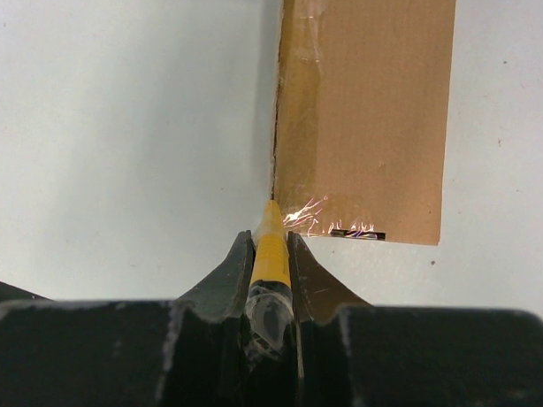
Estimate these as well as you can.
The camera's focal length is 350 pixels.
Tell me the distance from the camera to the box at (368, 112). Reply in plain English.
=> Somewhere near 19.7 cm.
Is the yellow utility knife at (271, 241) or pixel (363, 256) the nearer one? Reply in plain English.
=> Going with the yellow utility knife at (271, 241).
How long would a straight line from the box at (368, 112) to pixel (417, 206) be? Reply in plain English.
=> Estimated: 6.0 cm.
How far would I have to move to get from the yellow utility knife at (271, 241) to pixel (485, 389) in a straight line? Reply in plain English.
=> Around 9.3 cm.
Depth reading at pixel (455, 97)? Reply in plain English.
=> I'd say 24.5 cm.
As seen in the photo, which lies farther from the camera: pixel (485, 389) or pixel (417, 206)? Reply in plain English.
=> I think pixel (417, 206).
